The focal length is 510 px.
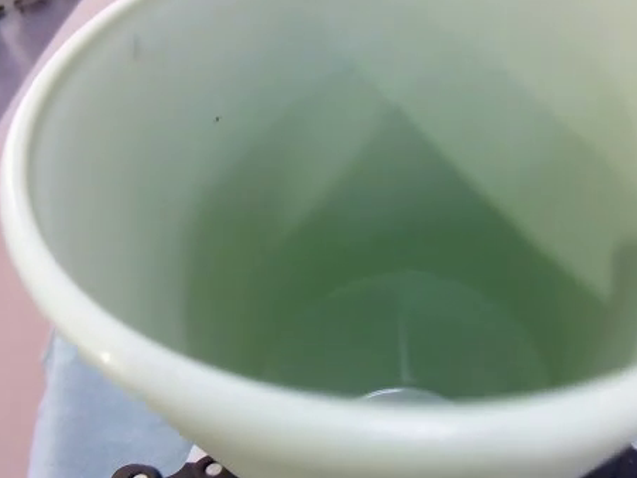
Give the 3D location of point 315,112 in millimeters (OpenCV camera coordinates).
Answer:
(-1, -29, 118)

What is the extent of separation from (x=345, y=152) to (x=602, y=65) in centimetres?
6.4

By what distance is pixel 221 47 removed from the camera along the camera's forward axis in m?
0.100

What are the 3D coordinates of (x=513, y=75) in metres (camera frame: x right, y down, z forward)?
(0.044, -0.037, 0.107)

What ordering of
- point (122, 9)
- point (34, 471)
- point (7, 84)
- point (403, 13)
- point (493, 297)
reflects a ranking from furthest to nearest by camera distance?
point (7, 84)
point (34, 471)
point (493, 297)
point (403, 13)
point (122, 9)

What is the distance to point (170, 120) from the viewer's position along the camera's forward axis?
0.098 meters

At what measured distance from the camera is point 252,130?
114 millimetres

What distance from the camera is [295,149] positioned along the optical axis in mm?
121

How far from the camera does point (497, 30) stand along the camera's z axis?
103 mm

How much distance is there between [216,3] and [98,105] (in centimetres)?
3.3

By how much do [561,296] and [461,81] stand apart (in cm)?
5.9

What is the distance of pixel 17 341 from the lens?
227 mm

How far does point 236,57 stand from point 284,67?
1.2 centimetres

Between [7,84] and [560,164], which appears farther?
[7,84]

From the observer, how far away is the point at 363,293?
0.492 feet

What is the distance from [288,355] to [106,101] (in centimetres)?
9.2

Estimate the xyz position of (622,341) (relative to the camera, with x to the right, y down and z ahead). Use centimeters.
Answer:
(6.3, 2.2, 9.4)

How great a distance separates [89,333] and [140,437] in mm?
153

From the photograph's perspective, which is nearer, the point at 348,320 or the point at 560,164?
the point at 560,164

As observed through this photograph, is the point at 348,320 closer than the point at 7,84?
Yes

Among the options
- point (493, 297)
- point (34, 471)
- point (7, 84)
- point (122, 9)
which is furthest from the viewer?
point (7, 84)

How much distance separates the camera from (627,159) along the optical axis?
92mm

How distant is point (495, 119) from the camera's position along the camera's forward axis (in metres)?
0.114
